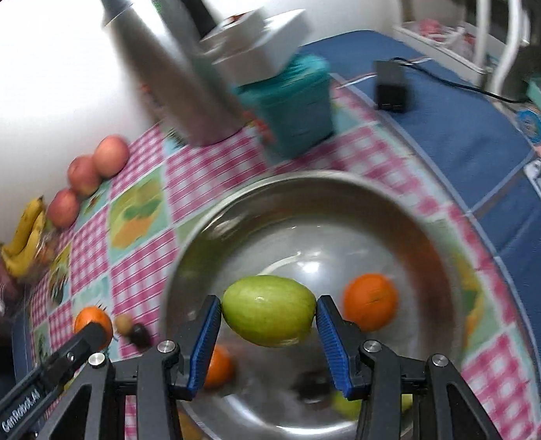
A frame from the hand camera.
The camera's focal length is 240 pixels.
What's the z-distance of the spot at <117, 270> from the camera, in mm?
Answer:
264 mm.
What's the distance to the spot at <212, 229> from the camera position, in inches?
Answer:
8.1 in.
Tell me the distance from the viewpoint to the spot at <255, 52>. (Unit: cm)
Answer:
14.8 cm.
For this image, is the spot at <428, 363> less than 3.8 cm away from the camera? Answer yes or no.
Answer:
No.
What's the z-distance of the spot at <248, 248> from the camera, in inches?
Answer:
8.5 in.
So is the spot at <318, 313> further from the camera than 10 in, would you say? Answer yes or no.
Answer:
No.
